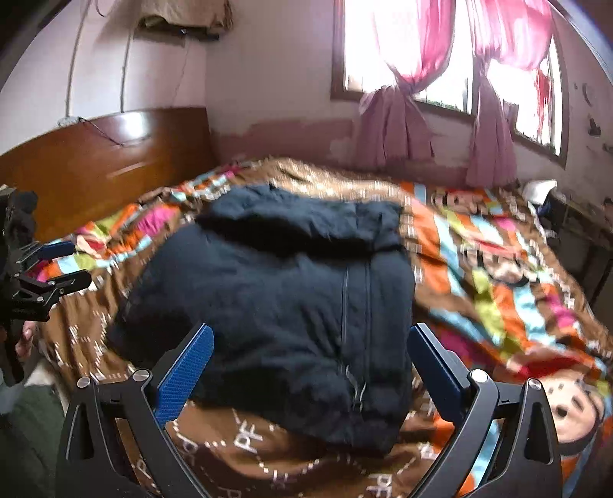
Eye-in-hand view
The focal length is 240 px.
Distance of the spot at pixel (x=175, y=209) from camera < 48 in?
Yep.

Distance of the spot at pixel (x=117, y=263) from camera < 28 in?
Yep.

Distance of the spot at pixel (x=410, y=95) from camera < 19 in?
Nope.

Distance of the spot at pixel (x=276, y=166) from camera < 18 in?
Nope.

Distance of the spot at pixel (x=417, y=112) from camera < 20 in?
Nope.

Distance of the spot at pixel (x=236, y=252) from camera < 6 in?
Nope.

